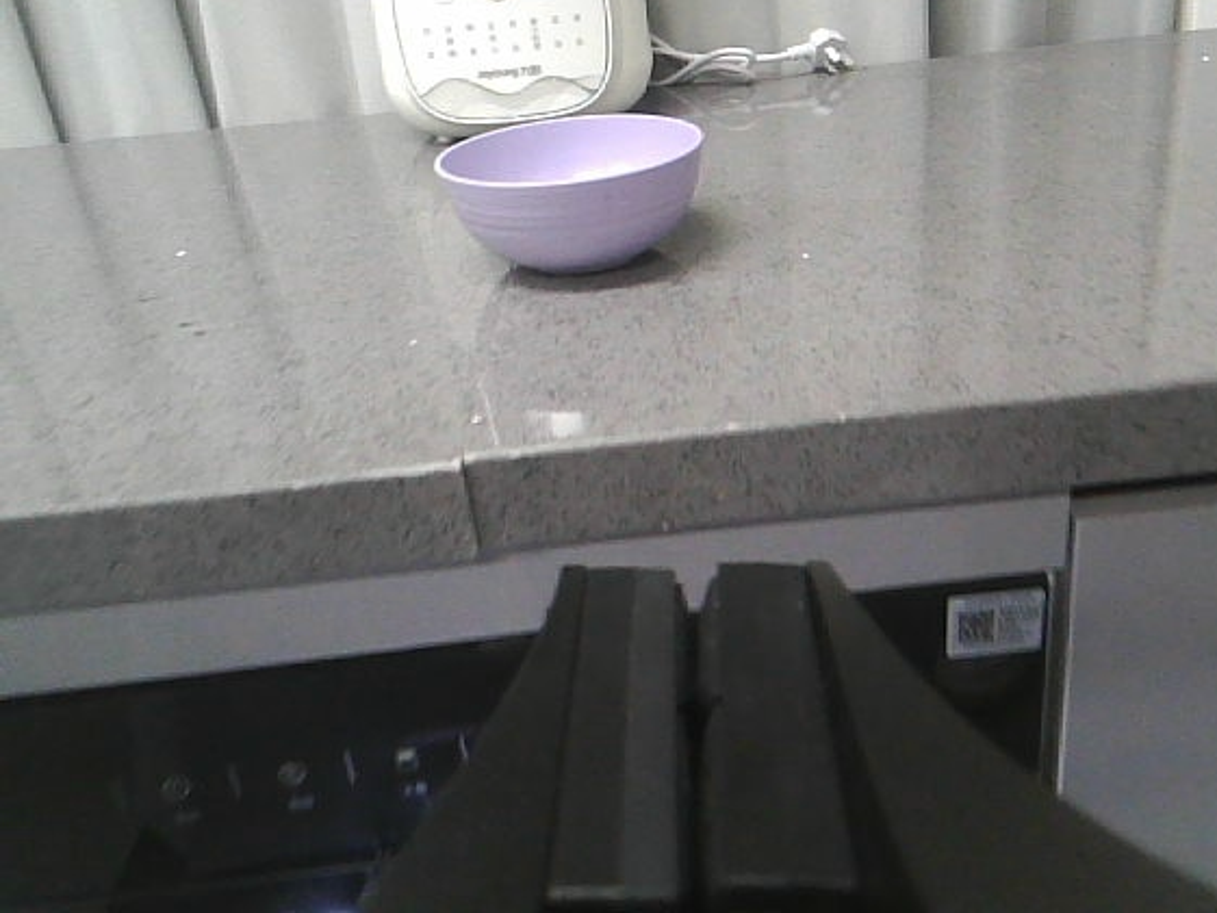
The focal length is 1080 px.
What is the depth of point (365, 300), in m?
0.533
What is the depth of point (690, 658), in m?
0.100
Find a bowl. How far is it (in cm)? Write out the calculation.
Pixel: (567, 196)
Edge pixels: (454, 207), (696, 182)
Apparent size = √((696 − 454)² + (207 − 182)²) = 243 px
Actual size ≈ 11.5 cm
Distance from the camera = focal length × actual size ÷ apparent size = 1080 × 11.5 ÷ 243 = 51.1 cm
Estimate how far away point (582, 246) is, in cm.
50.4
